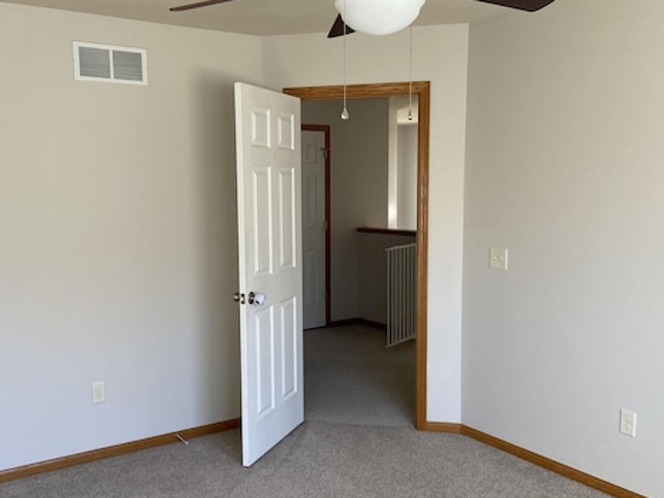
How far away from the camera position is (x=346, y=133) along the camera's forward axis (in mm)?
6465

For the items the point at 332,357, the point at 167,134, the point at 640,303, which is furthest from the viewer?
the point at 332,357

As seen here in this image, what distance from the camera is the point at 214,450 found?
347cm

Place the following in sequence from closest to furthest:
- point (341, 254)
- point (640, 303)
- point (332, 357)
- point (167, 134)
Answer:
point (640, 303) → point (167, 134) → point (332, 357) → point (341, 254)

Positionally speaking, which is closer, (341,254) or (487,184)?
(487,184)

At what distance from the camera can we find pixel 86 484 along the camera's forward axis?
3.04m

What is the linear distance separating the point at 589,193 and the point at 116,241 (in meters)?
2.36

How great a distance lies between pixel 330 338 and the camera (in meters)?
6.05

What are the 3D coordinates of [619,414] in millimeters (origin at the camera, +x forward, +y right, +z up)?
(2968, 1310, -759)

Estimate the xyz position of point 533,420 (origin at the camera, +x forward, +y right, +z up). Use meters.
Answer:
(3.36, 1.05, -0.89)

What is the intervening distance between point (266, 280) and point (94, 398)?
3.67 ft

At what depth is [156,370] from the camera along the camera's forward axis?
3530 mm

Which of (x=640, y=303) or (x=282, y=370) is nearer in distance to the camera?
(x=640, y=303)

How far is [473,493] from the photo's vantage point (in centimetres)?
301

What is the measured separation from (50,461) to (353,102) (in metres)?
4.37

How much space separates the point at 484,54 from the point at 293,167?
1.20m

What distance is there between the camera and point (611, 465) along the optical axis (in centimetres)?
300

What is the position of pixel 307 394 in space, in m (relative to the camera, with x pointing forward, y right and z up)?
(4.45, -0.17, -1.02)

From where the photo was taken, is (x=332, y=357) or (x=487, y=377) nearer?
(x=487, y=377)

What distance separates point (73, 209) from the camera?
319cm

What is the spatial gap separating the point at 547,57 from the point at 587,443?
1.87 metres

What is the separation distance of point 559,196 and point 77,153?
2.40 meters

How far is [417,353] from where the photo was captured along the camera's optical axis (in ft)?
12.6
